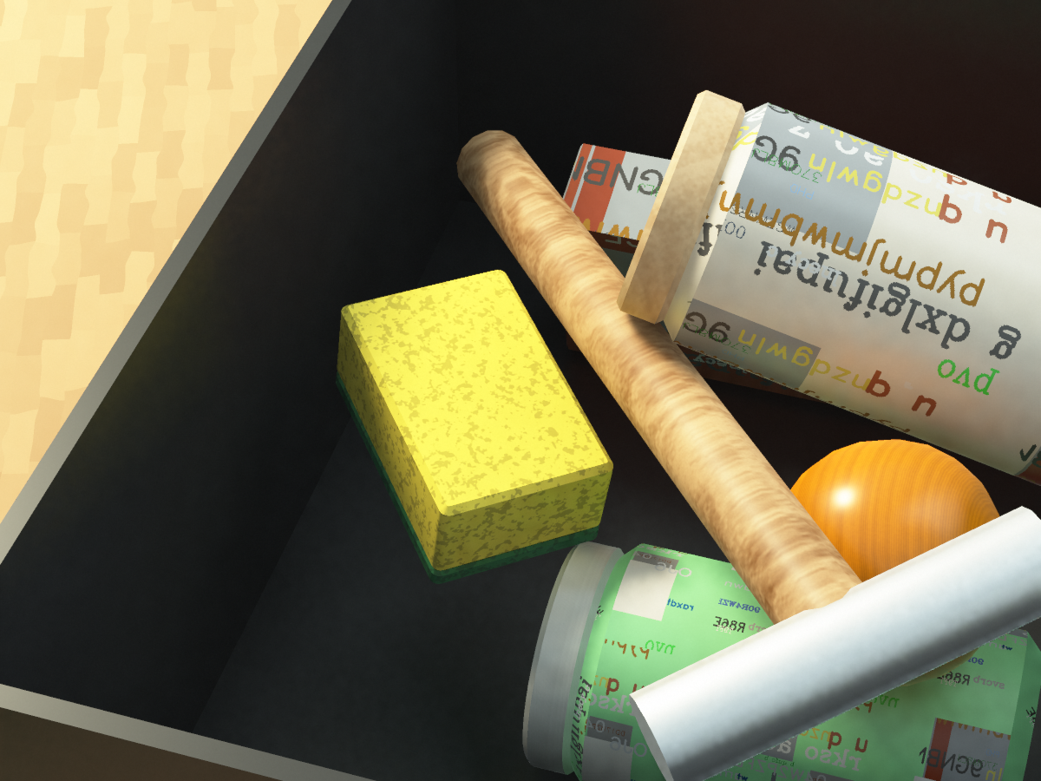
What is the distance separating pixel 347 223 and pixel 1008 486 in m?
0.255

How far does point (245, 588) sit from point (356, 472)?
77mm

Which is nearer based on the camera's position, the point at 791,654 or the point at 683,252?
the point at 791,654

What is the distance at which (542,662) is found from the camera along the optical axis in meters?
0.634

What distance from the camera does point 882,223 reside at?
59.8cm

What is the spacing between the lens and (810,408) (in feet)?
2.625

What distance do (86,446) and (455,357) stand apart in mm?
135

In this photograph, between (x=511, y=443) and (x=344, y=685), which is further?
(x=344, y=685)

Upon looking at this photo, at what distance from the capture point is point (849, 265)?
59.6 centimetres

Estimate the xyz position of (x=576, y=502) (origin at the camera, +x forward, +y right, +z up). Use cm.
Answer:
(64.3, 1.7, -3.4)

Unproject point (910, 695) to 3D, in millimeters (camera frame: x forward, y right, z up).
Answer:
(612, 111, -87)

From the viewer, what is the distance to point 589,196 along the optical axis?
75.2cm

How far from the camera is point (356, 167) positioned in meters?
0.739

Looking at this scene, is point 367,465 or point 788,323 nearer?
point 788,323

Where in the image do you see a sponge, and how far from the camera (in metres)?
[471, 425], 0.640 metres

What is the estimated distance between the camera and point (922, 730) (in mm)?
609

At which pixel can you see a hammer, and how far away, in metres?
(751, 520), 0.562 metres

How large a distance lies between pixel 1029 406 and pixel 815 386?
61mm

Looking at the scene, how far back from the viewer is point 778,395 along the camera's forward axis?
805 millimetres
